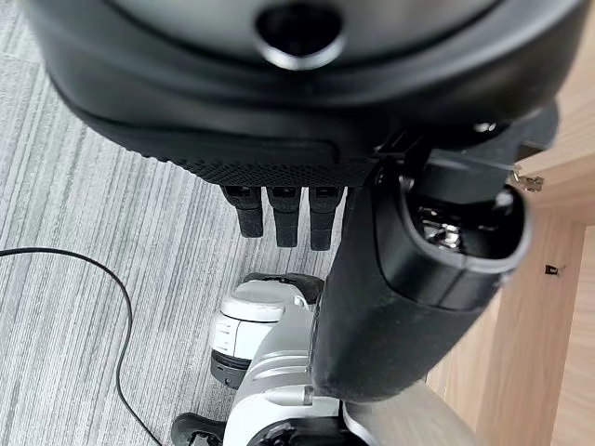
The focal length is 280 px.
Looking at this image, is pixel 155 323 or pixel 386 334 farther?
pixel 155 323

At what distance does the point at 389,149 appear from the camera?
0.061 m

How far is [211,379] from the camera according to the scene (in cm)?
59.7

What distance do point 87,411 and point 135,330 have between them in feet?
0.589

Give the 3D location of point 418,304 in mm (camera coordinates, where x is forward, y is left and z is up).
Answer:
(62, -23, -16)

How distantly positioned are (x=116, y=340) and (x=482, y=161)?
69.7cm

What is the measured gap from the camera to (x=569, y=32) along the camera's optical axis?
0.043 m

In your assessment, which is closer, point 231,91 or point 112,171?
point 231,91

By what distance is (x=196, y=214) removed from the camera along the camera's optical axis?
0.592m

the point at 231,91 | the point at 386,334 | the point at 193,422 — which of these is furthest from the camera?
the point at 193,422

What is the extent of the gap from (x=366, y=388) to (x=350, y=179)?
6.5cm

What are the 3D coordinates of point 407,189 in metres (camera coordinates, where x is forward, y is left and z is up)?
(0.062, -0.021, 0.010)

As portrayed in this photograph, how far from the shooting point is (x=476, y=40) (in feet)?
0.135

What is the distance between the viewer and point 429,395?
18.4 cm

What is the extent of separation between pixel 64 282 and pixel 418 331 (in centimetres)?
69.6

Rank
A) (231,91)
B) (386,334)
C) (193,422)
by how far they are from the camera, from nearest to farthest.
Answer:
(231,91), (386,334), (193,422)

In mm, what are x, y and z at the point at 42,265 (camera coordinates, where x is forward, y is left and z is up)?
(536, 514, -61)

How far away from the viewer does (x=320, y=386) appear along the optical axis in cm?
10.5

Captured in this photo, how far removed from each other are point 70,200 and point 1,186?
120mm

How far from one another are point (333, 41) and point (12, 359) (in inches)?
31.30

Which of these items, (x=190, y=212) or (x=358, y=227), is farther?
(x=190, y=212)

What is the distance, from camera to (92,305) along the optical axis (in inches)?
21.79

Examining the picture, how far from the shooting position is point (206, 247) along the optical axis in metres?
0.596
